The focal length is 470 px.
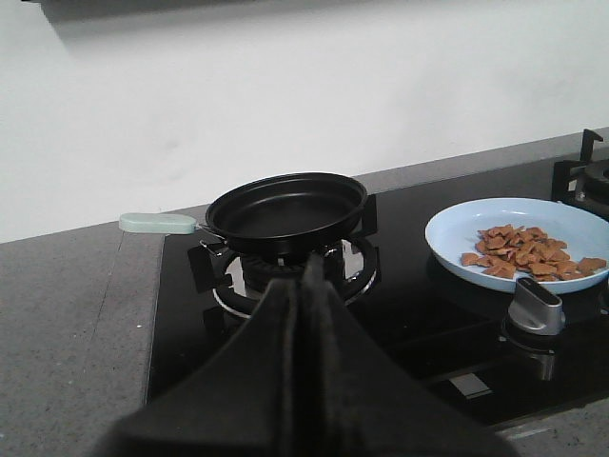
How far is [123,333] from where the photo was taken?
1.501 ft

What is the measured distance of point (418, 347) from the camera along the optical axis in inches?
15.05

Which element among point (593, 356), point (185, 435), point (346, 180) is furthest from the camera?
point (346, 180)

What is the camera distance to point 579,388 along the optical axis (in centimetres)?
32.8

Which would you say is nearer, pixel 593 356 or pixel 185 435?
pixel 185 435

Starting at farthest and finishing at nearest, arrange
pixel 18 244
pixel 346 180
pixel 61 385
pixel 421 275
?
pixel 18 244 > pixel 346 180 > pixel 421 275 > pixel 61 385

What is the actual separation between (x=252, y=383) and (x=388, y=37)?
71.4 cm

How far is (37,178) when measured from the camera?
26.87 inches

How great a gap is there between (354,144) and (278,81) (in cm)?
16.4

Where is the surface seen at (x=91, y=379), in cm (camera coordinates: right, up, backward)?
(-18.3, -14.7, -40.4)

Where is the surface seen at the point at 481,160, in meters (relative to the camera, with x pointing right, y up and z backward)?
(0.295, 0.079, -0.788)

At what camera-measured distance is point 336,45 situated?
69.9cm

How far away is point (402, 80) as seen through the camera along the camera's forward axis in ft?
2.442

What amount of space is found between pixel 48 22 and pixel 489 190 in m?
0.630

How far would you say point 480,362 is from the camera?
360 mm

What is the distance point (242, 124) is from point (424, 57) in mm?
305

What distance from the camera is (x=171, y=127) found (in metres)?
0.696

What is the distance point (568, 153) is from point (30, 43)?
808 mm

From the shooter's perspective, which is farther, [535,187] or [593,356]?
[535,187]

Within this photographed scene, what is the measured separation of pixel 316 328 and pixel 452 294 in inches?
14.83

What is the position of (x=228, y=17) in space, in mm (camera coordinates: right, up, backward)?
(-106, 263, -652)

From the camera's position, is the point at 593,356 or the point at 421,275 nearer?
the point at 593,356

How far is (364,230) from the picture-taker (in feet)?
1.801
